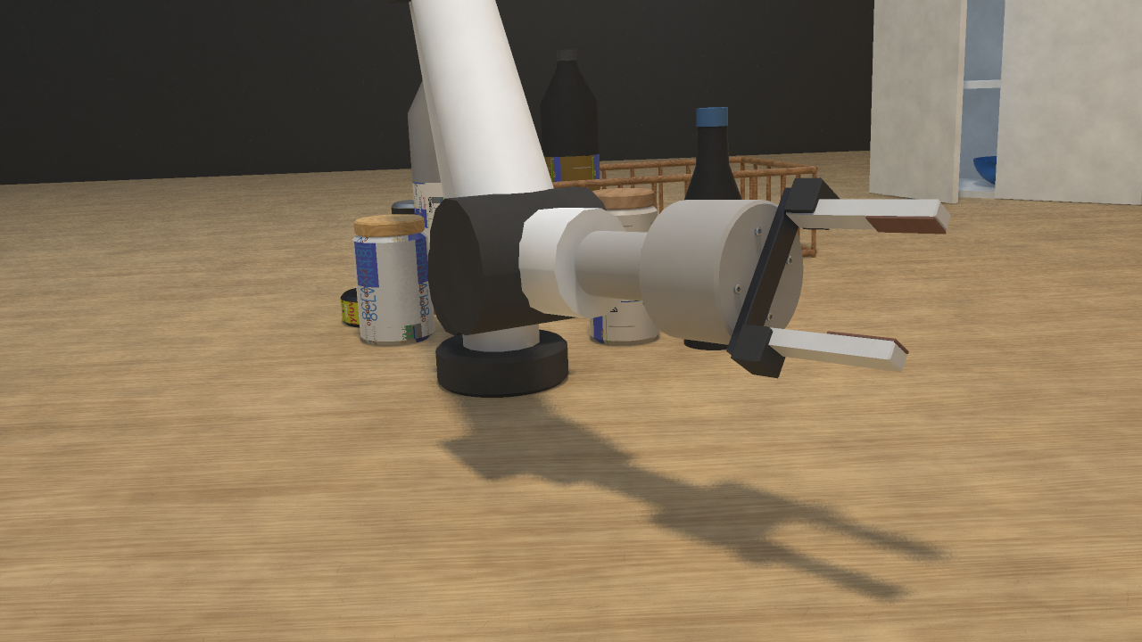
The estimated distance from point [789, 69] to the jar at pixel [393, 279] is 110.2 in.
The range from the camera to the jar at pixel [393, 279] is 41.0 in.
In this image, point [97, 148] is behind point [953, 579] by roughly 119.6 in.
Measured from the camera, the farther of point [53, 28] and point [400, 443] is point [53, 28].
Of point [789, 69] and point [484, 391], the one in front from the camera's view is point [484, 391].
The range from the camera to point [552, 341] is 35.7 in.
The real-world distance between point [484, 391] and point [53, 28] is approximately 129.3 in.
